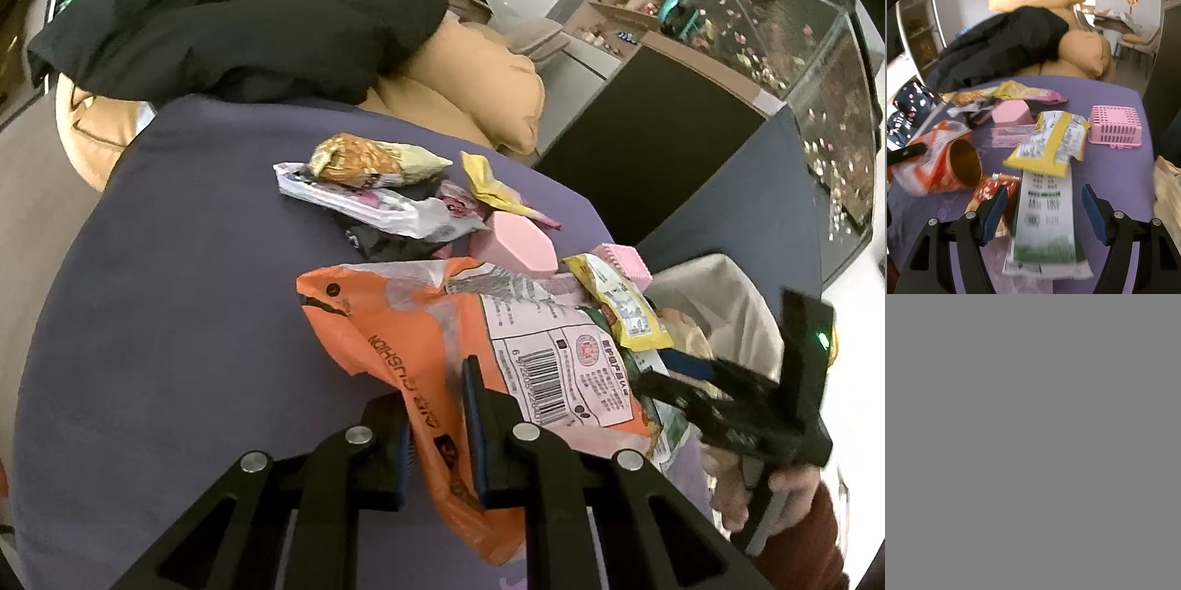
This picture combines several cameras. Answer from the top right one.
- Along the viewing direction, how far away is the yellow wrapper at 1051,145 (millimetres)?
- Roughly 140 mm from the viewpoint.
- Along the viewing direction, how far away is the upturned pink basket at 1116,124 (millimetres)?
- Roughly 156 mm from the viewpoint.
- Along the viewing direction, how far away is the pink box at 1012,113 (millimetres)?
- Roughly 209 mm from the viewpoint.
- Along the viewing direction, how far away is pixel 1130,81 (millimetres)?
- Roughly 1277 mm from the viewpoint.
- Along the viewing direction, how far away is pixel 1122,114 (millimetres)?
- Roughly 165 mm from the viewpoint.
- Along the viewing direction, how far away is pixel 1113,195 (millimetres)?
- Roughly 137 mm from the viewpoint.
